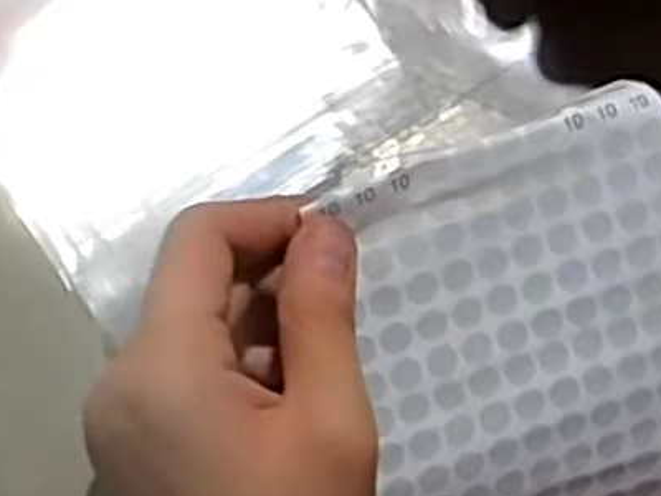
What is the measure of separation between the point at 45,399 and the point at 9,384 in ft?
0.04

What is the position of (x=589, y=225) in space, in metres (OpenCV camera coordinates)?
(0.080, -0.007, 0.350)

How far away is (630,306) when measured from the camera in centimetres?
35.5

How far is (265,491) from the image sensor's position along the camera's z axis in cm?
27.7

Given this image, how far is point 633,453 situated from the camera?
36.5cm

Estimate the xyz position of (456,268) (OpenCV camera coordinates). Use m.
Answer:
(0.038, 0.006, 0.341)

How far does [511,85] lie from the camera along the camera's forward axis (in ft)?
1.27

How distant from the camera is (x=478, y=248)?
0.34 meters

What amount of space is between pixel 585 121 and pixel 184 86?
131 millimetres

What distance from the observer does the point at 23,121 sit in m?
0.37

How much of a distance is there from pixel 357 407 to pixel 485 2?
0.562 ft

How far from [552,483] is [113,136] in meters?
0.18

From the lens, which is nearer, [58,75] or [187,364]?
[187,364]

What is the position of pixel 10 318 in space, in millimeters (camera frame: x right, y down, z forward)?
(-103, 23, 355)

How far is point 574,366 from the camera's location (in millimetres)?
353

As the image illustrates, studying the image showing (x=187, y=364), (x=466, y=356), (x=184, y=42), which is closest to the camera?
(x=187, y=364)

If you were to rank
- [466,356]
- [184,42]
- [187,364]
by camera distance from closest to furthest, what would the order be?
[187,364] < [466,356] < [184,42]

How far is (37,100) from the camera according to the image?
14.65 inches

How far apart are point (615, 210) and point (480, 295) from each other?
0.05m

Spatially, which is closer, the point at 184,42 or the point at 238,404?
the point at 238,404

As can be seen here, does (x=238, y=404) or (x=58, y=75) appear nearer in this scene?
(x=238, y=404)

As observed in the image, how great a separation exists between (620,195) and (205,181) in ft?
0.43

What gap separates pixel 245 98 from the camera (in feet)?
1.23
